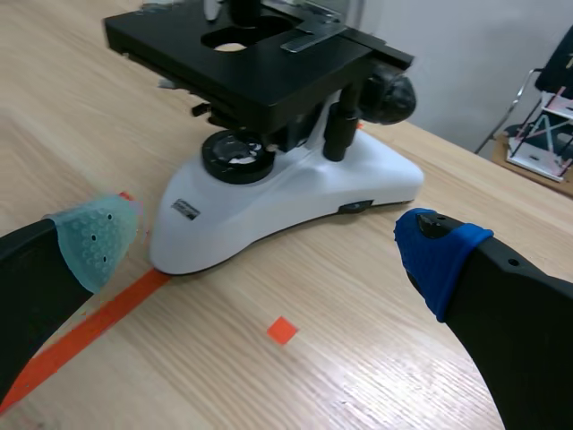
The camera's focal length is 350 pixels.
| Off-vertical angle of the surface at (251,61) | 88 degrees |
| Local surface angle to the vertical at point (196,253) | 18 degrees |
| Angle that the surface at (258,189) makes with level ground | 37 degrees |
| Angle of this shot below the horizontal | 47 degrees |
